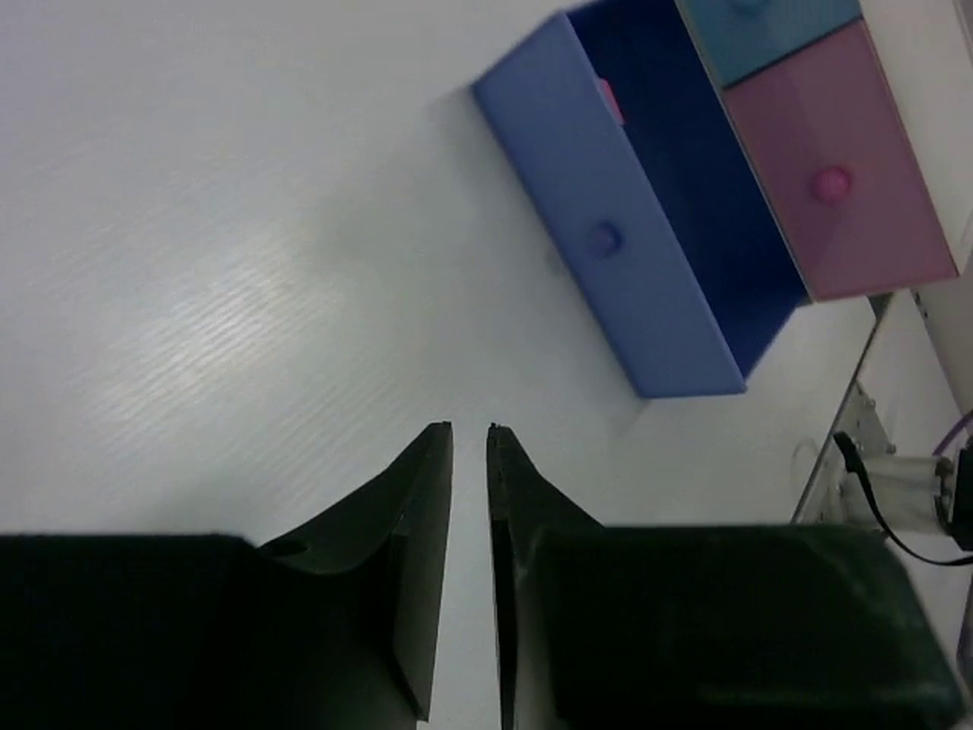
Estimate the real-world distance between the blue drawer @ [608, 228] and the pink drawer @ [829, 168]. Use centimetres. About 13.5 cm.
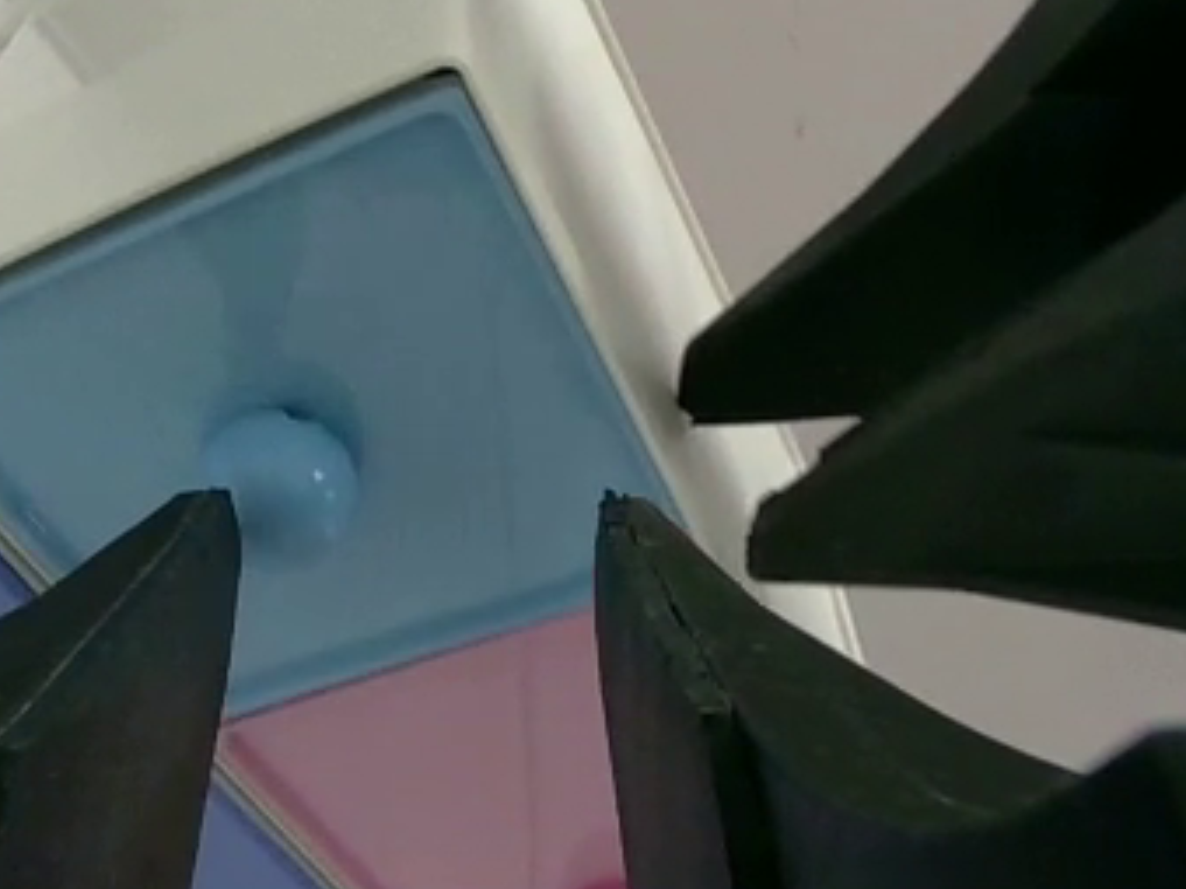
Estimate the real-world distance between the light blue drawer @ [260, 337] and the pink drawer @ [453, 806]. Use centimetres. About 8.8 cm.
